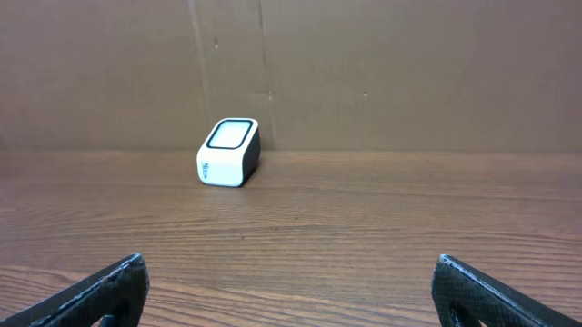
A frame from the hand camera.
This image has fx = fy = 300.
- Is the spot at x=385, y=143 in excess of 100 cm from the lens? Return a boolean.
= false
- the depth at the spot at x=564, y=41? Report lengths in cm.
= 48.3
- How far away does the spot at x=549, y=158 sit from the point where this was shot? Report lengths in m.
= 0.527
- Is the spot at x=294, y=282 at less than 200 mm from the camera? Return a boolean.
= false
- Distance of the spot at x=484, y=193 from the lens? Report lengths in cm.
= 44.7
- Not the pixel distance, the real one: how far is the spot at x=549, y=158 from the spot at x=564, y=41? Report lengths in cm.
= 19.9
